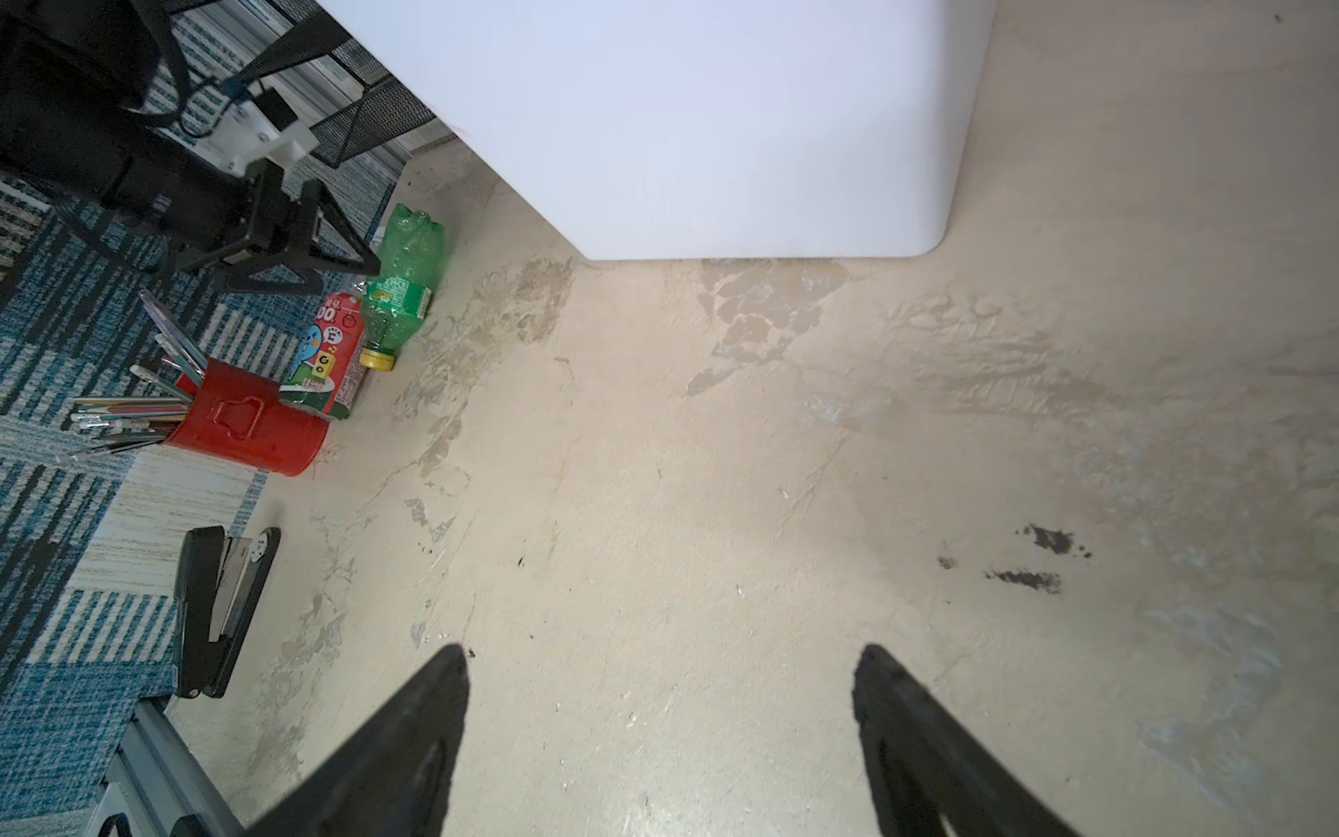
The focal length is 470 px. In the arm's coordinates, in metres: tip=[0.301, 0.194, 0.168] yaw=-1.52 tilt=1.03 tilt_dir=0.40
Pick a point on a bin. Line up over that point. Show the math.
Bin: at (688, 109)
Spot straight below the gripper: (829, 679)
Error right in the picture: about -0.003 m
Error up in the picture: about 0.215 m
Picture right, in the arm's axes = (cos(yaw), sin(yaw)) = (cos(-1.52), sin(-1.52)) = (0.051, -0.999)
Picture up, in the arm's axes = (-sin(yaw), cos(yaw)) = (0.999, 0.051)
Move = error right * picture right + error up * picture up = -0.003 * (0.051, -0.999) + 0.215 * (0.999, 0.051) = (0.215, 0.014) m
Target = tip + move = (0.301, 0.194) + (0.215, 0.014) = (0.516, 0.208) m
Length of the move = sqrt(0.215^2 + 0.014^2) = 0.215 m
Lined up already (within 0.02 m)? 0.215 >= 0.02, so no
